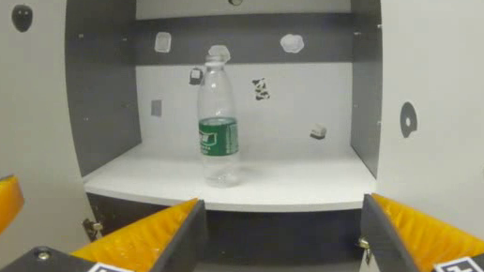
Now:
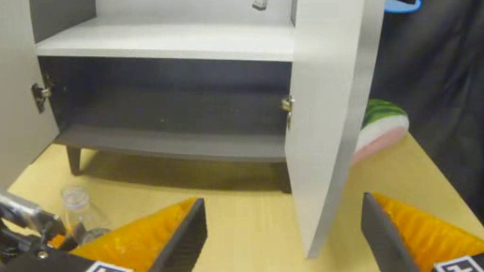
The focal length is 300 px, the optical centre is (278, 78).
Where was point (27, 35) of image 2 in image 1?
[73, 170]
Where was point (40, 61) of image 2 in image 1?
[89, 197]
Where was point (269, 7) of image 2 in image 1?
[328, 136]
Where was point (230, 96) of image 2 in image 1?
[293, 224]
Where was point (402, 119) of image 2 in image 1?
hidden
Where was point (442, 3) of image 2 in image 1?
out of view
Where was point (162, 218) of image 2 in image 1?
on the gripper
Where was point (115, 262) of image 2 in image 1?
on the gripper
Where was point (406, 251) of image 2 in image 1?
on the gripper
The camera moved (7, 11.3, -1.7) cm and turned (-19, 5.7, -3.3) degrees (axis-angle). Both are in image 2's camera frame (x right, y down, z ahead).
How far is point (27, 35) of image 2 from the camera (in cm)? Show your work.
Same point in image 1: (73, 170)
Lens distortion: too large to triangulate
Estimated depth: about 38.2 cm
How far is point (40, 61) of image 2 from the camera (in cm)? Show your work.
Same point in image 1: (89, 197)
Lens distortion: too large to triangulate
Estimated depth: about 43.1 cm
